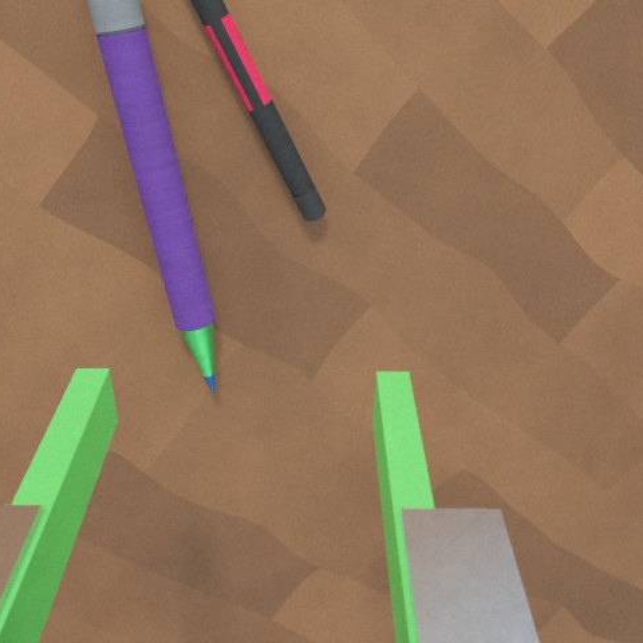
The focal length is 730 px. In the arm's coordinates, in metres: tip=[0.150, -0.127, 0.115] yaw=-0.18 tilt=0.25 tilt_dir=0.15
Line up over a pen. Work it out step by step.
Pen: pixel (260, 106)
Where the gripper would land: (206, 266)
Error right in the picture ~ 0.018 m
Error up in the picture ~ 0.052 m
Picture right, in the arm's axes = (cos(yaw), sin(yaw)) = (cos(-0.18), sin(-0.18)) = (0.984, -0.179)
Picture up, in the arm's axes = (-sin(yaw), cos(yaw)) = (0.179, 0.984)
Move = error right * picture right + error up * picture up = 0.018 * (0.984, -0.179) + 0.052 * (0.179, 0.984) = (0.027, 0.048) m
Target = tip + move = (0.150, -0.127) + (0.027, 0.048) = (0.177, -0.079) m
Length of the move = sqrt(0.027**2 + 0.048**2) = 0.055 m
Lined up before the move (within 0.02 m)? 0.055 >= 0.02, so no
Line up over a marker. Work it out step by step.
Marker: pixel (156, 170)
Where the gripper would land: (206, 266)
Error right in the picture ~ -0.014 m
Error up in the picture ~ 0.036 m
Picture right, in the arm's axes = (cos(yaw), sin(yaw)) = (cos(-0.18), sin(-0.18)) = (0.984, -0.179)
Picture up, in the arm's axes = (-sin(yaw), cos(yaw)) = (0.179, 0.984)
Move = error right * picture right + error up * picture up = -0.014 * (0.984, -0.179) + 0.036 * (0.179, 0.984) = (-0.007, 0.038) m
Target = tip + move = (0.150, -0.127) + (-0.007, 0.038) = (0.143, -0.089) m
Length of the move = sqrt((-0.007)**2 + 0.038**2) = 0.039 m
Lined up before the move (within 0.02 m)? 0.039 >= 0.02, so no
